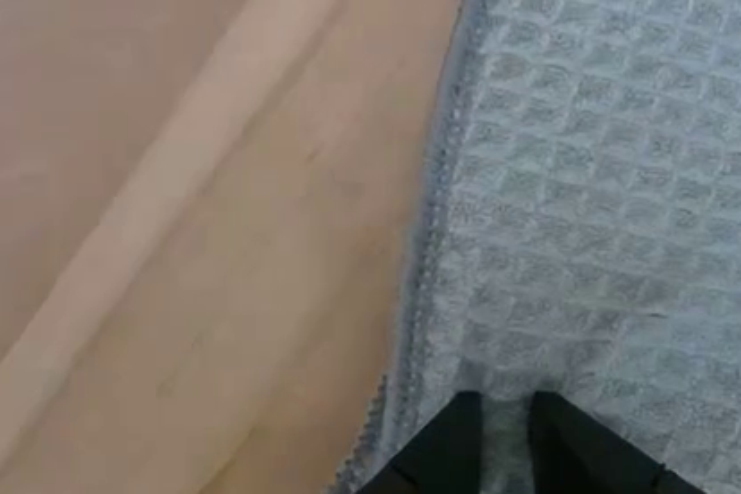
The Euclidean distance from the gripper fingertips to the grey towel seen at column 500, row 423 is 0.3 cm.
